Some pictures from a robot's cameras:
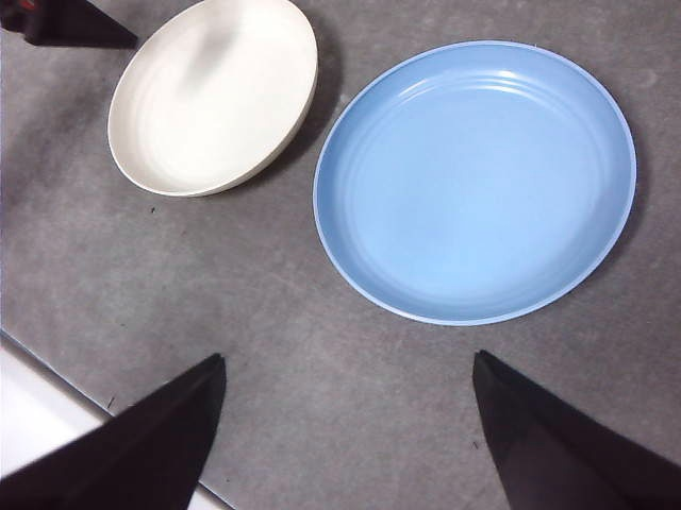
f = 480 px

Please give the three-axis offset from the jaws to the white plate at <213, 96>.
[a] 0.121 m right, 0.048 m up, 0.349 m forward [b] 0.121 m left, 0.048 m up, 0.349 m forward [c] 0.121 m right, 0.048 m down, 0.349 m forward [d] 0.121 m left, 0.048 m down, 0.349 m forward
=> [b] 0.121 m left, 0.048 m up, 0.349 m forward
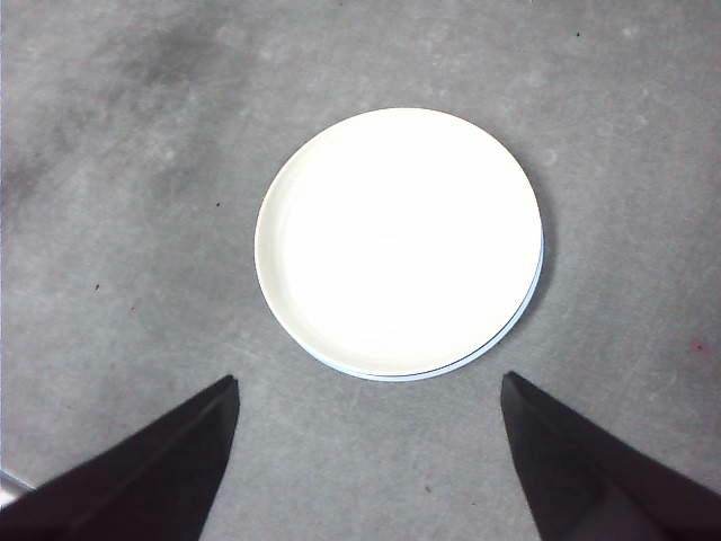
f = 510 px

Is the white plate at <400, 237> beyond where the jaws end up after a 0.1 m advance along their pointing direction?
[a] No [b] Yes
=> [b] Yes
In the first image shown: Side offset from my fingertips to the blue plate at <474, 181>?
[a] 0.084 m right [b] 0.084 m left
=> [a] 0.084 m right
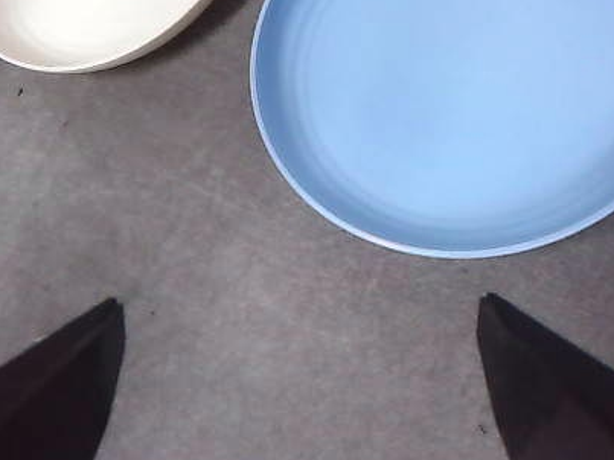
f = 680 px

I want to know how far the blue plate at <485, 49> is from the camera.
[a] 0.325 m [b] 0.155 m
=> [a] 0.325 m
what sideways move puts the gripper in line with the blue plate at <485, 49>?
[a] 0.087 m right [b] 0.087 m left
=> [a] 0.087 m right
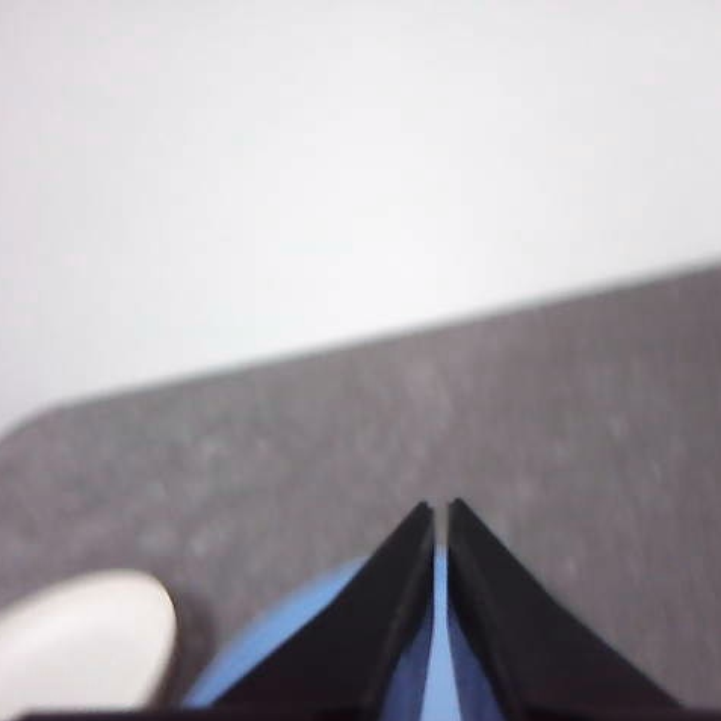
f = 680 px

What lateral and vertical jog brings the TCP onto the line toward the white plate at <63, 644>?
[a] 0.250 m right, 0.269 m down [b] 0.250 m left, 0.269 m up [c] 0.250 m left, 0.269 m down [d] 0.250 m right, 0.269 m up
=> [c] 0.250 m left, 0.269 m down
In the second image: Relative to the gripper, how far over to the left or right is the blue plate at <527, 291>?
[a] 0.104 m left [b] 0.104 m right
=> [b] 0.104 m right
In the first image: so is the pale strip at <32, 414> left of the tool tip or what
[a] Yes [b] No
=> [a] Yes
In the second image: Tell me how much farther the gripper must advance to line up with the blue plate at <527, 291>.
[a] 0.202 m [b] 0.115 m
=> [a] 0.202 m
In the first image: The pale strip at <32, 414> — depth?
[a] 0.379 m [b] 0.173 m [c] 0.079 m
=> [a] 0.379 m
